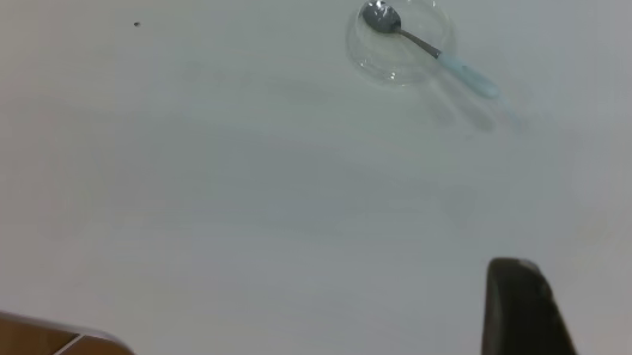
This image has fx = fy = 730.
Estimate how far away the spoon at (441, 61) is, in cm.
58.6
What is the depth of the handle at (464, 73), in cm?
56.5
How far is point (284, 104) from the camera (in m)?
0.54
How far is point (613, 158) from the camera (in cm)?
51.7
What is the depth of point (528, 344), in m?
0.10
